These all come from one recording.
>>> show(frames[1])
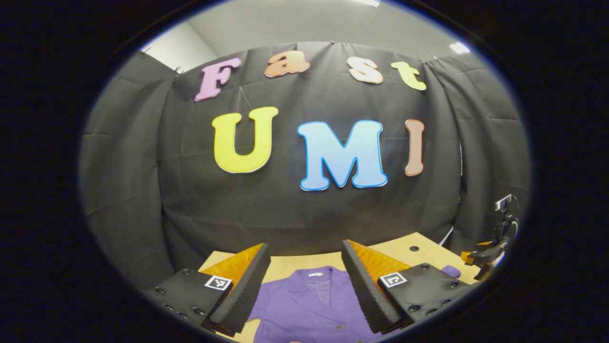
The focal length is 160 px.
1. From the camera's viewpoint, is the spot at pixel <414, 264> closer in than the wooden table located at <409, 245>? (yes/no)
yes
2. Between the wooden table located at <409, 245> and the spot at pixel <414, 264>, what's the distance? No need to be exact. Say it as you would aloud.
eighteen centimetres
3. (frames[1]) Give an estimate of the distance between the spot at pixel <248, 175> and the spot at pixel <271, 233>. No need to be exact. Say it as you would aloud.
thirty-three centimetres
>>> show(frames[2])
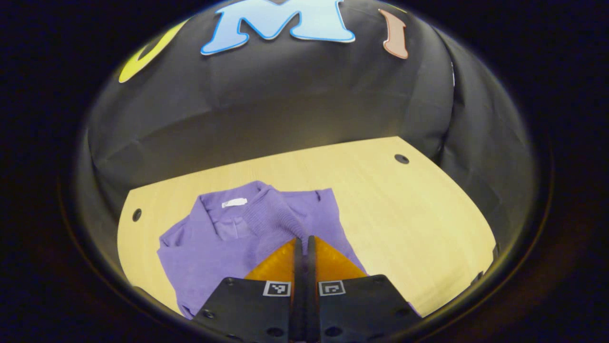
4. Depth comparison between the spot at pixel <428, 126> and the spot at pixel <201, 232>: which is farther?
the spot at pixel <428, 126>
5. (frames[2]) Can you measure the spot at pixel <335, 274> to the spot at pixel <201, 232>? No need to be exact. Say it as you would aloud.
twenty-nine centimetres
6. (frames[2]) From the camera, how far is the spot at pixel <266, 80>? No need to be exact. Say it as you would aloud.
thirty centimetres
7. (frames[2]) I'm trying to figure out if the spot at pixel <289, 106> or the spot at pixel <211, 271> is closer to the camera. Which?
the spot at pixel <211, 271>
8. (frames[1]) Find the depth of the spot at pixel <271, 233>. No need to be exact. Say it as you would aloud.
sixty-eight centimetres
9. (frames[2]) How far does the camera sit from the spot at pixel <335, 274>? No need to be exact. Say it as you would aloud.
eight centimetres
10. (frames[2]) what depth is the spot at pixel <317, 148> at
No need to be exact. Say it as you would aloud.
forty-nine centimetres
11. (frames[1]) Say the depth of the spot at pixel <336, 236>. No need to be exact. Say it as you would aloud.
sixty-seven centimetres
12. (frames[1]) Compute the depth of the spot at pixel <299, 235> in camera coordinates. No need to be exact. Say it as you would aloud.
sixty-seven centimetres
